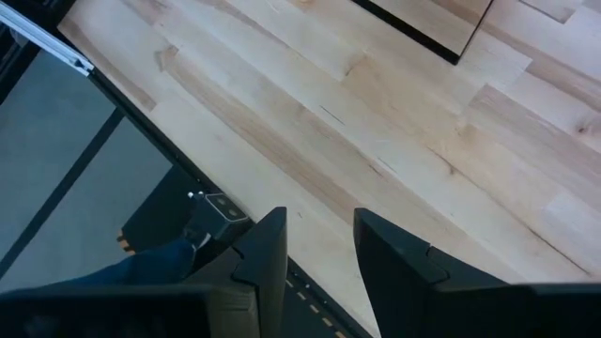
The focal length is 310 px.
What's the range from the camera to pixel (x=30, y=127)?
Options: 352.8 cm | 168.1 cm
168.1 cm
Which one is more distant from the lens: pixel (x=272, y=314) or pixel (x=394, y=129)?
Options: pixel (x=394, y=129) | pixel (x=272, y=314)
pixel (x=394, y=129)
From the camera's point of view, how much farther is pixel (x=353, y=135) than pixel (x=208, y=302)?
Options: 31.1 cm | 55.3 cm
31.1 cm
Determine whether pixel (x=284, y=93) is located at a distance greater than 79 cm from the camera.
Options: Yes | No
No
Let me know the depth of pixel (x=215, y=181).
Options: 96.0 cm | 60.6 cm | 38.2 cm | 152.2 cm
38.2 cm
How far is it from pixel (x=272, y=314) over to pixel (x=30, y=127)?
Options: 594.4 cm | 134.5 cm | 362.2 cm | 220.7 cm
220.7 cm
